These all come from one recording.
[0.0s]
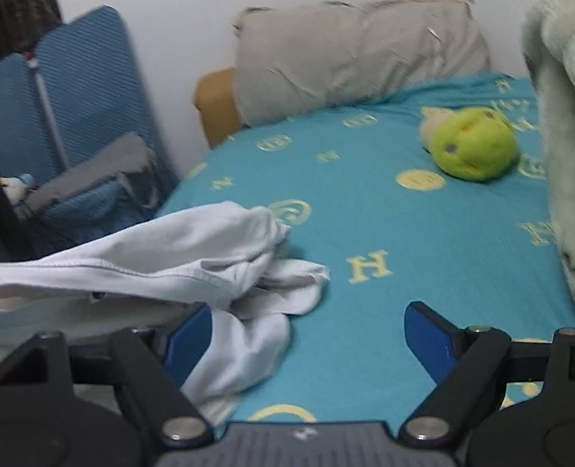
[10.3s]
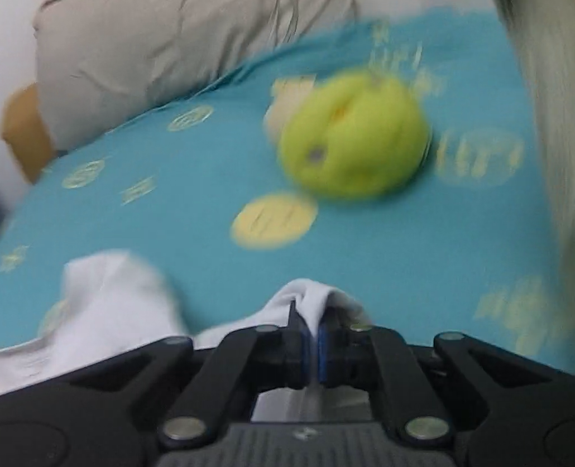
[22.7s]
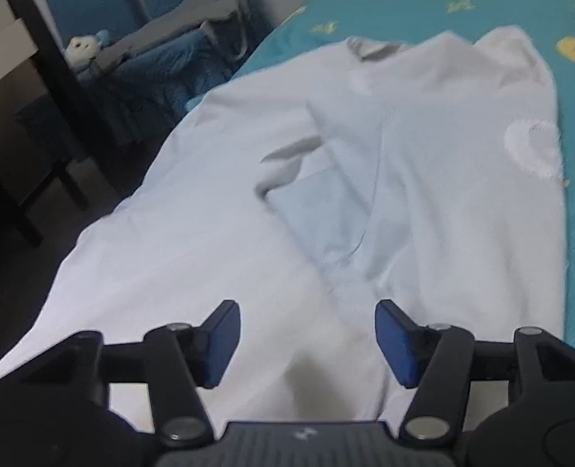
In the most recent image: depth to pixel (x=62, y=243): 1.246 metres.
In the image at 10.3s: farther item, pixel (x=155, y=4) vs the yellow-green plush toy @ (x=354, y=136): Pixel (x=155, y=4).
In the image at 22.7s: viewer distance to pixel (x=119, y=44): 0.934 metres.
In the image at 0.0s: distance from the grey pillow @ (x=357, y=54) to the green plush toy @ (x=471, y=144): 0.531 metres.
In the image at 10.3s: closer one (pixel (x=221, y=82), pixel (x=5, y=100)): Pixel (x=221, y=82).
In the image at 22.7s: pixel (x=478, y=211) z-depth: 0.199 metres.
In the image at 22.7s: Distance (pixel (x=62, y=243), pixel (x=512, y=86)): 1.357 metres.
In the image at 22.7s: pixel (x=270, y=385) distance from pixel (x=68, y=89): 0.699 metres.
